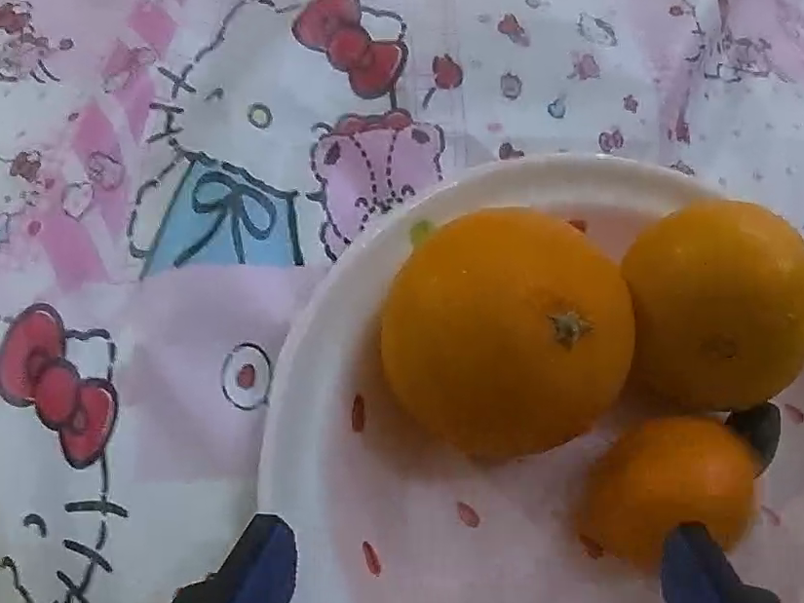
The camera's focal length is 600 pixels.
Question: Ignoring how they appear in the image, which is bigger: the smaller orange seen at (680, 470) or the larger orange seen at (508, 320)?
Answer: the larger orange

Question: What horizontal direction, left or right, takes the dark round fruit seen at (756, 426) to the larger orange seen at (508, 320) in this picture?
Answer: left

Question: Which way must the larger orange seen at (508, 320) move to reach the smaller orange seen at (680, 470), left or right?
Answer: right

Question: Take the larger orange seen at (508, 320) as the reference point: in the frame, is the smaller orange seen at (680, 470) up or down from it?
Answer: down

